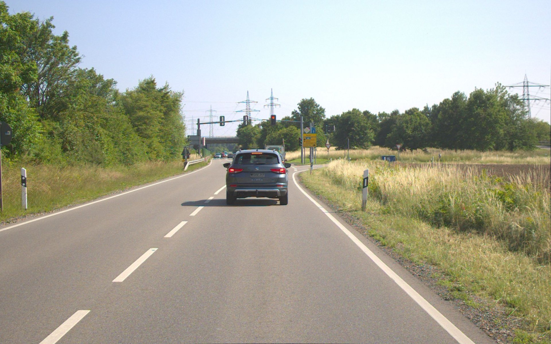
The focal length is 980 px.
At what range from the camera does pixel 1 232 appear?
1801cm

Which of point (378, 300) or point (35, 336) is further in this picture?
point (378, 300)

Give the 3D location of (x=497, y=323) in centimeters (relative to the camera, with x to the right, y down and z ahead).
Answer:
(204, 140, 893)

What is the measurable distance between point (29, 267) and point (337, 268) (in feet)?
13.2

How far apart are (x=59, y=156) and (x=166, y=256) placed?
93.4ft

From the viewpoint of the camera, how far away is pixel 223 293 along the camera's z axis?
1060 cm

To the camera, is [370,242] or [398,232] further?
[398,232]

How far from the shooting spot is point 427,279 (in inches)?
469

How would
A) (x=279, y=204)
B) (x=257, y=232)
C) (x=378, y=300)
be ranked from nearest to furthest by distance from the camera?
(x=378, y=300) < (x=257, y=232) < (x=279, y=204)

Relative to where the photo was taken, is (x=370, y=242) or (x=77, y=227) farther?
(x=77, y=227)

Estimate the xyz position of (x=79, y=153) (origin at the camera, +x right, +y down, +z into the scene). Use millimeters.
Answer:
(-9176, -720, 46358)

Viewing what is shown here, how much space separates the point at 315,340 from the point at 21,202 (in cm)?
1872

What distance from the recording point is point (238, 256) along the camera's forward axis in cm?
1421

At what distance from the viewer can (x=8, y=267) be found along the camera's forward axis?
12784mm

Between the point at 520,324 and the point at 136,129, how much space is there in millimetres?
57526

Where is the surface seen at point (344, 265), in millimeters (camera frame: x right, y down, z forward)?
(966, 1303, 13353)

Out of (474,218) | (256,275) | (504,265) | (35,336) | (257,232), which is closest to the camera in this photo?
(35,336)

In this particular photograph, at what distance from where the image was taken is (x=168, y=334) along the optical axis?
324 inches

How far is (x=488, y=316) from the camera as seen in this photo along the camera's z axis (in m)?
9.23

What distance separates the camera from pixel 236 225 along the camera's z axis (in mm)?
19897

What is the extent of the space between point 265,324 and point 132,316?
52.1 inches

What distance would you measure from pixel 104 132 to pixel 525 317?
157 feet

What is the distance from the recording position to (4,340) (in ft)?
25.9
